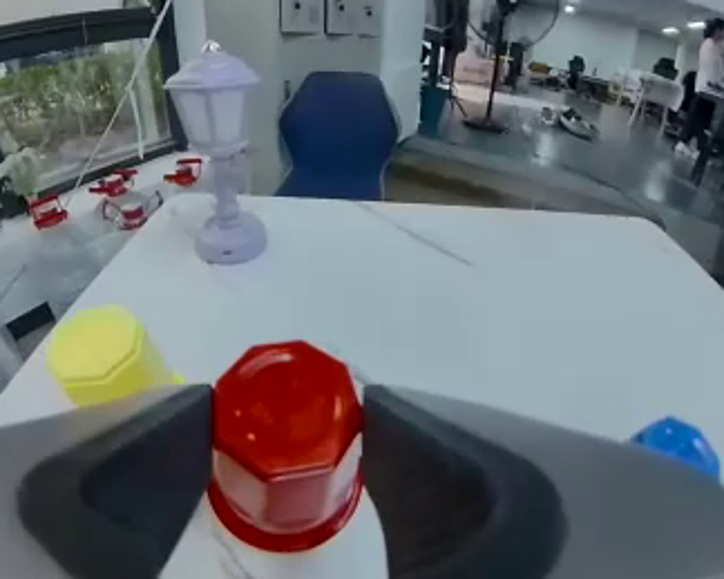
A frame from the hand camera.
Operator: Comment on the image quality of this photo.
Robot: The scene is brightly lit, but the image is somewhat soft, with the gripper's jaws looking blurry.
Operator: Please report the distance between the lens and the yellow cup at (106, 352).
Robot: The yellow cup at (106, 352) lies at roughly 125mm from the camera.
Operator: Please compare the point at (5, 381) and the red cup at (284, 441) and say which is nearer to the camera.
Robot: Depth-wise, of the point at (5, 381) and the red cup at (284, 441), the nearer is the red cup at (284, 441).
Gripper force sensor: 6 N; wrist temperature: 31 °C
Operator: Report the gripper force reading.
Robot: The gripper force reading is 6 N.
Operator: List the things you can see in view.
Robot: A red cup, a yellow cup, a blue object, a pale purple lantern-style lamp, a white table, a dark blue chair, containers with red tops, a window, a fan and a person in the background.
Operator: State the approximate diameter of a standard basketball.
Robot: About 24 centimetres
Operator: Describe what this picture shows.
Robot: A gripper holds a red cup over a white table that also has a yellow cup, a blue object and a pale purple lantern-style lamp on it, with a large indoor room behind.
